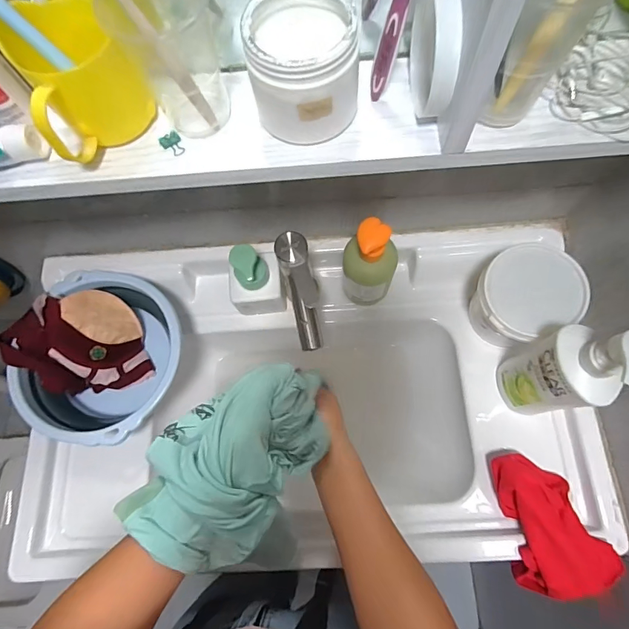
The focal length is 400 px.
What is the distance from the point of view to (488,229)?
0.608 meters

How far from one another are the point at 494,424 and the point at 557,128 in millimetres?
415

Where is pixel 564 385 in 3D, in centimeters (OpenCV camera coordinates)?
(26.7, 7.5, 41.8)

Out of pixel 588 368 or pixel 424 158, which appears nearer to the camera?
pixel 424 158

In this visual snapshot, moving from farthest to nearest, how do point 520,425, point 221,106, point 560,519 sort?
point 520,425, point 560,519, point 221,106

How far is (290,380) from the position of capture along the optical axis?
36.9 centimetres

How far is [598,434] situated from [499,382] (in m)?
0.136

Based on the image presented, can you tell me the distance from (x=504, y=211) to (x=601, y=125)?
0.331m

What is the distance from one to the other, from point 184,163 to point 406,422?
550mm

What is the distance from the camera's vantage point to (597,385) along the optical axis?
0.401 meters

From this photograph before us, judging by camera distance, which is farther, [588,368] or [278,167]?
[588,368]

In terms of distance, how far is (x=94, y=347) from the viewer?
0.567 m

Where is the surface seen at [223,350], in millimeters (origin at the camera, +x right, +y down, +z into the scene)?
(-164, 65, 722)

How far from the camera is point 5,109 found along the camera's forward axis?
1.035ft

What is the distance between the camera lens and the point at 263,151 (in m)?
0.311

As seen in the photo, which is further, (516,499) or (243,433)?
(516,499)

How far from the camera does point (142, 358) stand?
2.040 ft

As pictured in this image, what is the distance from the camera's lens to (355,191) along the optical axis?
597 mm

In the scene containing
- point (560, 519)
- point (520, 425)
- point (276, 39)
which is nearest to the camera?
point (276, 39)

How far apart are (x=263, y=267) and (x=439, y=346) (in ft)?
1.010

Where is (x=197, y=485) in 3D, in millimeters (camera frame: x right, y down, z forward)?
(-95, 139, 325)

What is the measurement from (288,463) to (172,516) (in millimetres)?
111

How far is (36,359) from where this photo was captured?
0.571 metres
